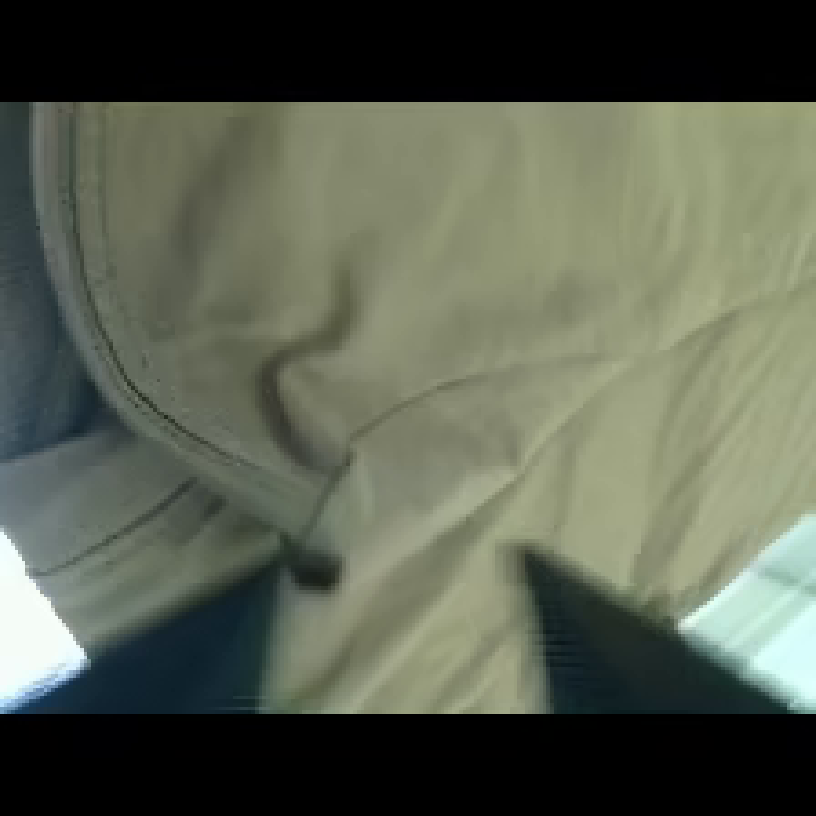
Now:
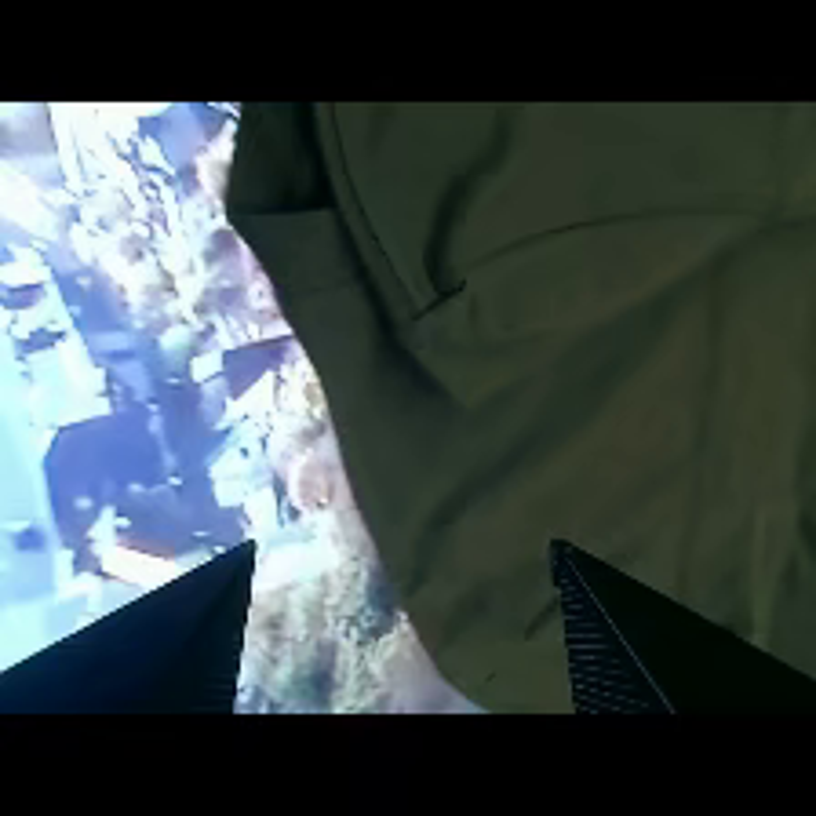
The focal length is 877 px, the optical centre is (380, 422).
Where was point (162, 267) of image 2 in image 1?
out of view
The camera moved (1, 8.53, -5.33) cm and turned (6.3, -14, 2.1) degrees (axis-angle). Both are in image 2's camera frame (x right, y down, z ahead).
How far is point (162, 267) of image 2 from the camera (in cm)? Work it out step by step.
Match in image 1: out of view, so can't triangulate
Estimated depth ≈ 23.7 cm
